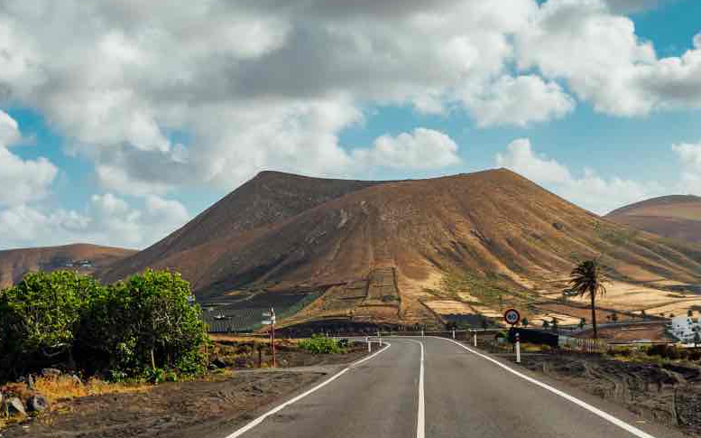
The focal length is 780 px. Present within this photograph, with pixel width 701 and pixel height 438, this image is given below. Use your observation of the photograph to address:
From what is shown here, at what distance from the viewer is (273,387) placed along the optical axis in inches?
994

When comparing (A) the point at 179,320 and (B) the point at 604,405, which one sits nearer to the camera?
(B) the point at 604,405

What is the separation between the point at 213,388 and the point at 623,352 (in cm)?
2891

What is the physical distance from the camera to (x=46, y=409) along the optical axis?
1783 cm

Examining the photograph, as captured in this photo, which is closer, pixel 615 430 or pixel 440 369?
pixel 615 430

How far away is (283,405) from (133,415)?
11.9 feet

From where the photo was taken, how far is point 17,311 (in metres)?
28.8

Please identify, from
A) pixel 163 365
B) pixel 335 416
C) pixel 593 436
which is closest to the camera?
pixel 593 436

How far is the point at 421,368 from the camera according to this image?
32.6m

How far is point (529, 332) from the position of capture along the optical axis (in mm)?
59052

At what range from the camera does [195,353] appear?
32.2 metres

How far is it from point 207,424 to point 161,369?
15.5 metres

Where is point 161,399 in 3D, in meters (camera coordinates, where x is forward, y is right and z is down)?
(20.72, -4.85, 4.76)

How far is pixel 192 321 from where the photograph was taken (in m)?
32.1

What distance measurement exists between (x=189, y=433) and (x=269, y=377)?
15687 millimetres

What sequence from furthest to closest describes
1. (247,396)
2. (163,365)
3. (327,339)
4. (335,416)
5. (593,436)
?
(327,339) > (163,365) > (247,396) > (335,416) > (593,436)

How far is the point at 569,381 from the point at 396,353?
88.7 ft

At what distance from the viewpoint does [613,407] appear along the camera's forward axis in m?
16.2

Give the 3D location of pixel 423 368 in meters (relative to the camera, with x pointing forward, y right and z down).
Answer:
(32.56, 3.13, 6.37)

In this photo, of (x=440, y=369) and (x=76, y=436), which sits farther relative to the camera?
(x=440, y=369)

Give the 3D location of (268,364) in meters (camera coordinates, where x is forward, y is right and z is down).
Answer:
(42.52, -4.32, 7.95)

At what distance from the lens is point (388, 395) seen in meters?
21.1

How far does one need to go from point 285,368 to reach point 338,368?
100 inches
